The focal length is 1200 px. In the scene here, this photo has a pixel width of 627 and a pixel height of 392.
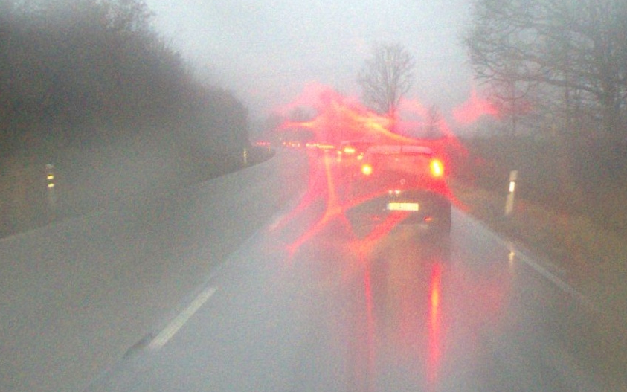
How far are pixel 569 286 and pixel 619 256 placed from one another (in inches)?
81.4

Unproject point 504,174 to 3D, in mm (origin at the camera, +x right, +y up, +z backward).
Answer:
(3925, 414, -24491)

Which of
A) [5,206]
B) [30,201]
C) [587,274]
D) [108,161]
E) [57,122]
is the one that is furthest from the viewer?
[108,161]

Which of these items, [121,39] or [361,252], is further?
[121,39]

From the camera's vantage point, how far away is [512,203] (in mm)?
24495

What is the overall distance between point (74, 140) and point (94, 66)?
3854 millimetres

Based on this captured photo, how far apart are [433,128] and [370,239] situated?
195cm

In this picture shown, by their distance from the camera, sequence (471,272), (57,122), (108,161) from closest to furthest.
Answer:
(471,272)
(57,122)
(108,161)

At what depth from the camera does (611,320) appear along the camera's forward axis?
35.2 feet

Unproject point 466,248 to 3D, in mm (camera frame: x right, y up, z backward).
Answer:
(2387, -774, -18653)

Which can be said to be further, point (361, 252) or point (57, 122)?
point (57, 122)

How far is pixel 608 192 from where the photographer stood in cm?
4691

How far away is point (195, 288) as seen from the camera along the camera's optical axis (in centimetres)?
1273

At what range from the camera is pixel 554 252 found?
655 inches

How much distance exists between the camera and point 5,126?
35.5 m

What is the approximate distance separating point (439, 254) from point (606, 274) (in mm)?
5041

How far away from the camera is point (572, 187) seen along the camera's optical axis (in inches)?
1848

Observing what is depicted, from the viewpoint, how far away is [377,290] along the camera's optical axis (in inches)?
743

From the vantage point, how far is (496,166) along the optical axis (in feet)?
80.5

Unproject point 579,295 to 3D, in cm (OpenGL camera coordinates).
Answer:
(285, -102, -1276)

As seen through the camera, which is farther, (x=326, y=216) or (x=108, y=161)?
(x=108, y=161)

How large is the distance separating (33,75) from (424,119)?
2361cm

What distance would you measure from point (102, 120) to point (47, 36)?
471 centimetres
